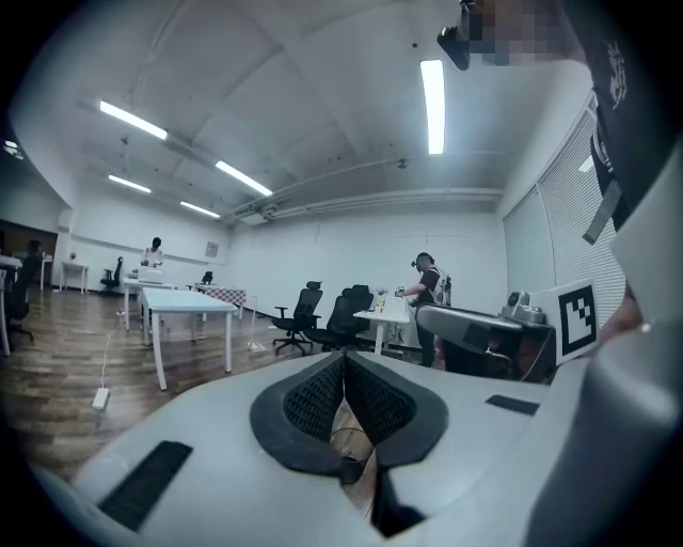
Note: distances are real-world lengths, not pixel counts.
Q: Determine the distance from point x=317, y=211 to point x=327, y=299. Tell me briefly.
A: roughly 202 cm
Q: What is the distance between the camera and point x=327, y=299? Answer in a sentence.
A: Point x=327, y=299 sits about 349 cm away.
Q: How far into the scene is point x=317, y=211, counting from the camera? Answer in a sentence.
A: It's about 351 cm away.
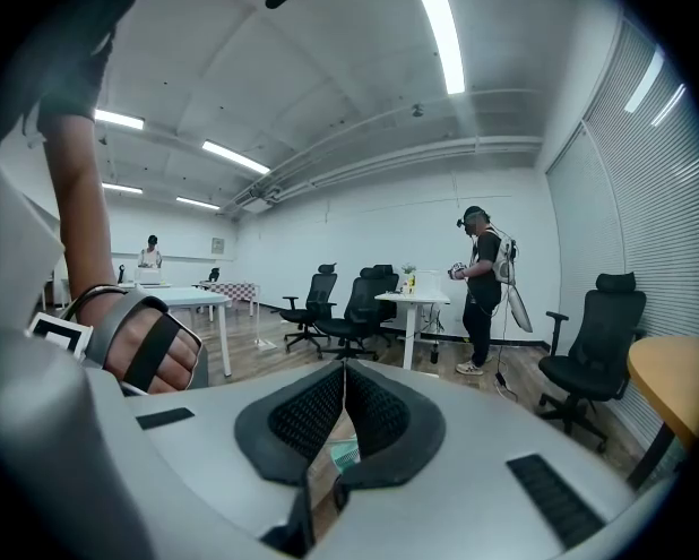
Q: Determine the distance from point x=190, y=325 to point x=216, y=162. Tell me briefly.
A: roughly 338 cm
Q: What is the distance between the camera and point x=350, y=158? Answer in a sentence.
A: Point x=350, y=158 sits about 304 cm away.
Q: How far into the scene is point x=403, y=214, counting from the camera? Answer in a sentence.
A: It's about 268 cm away.
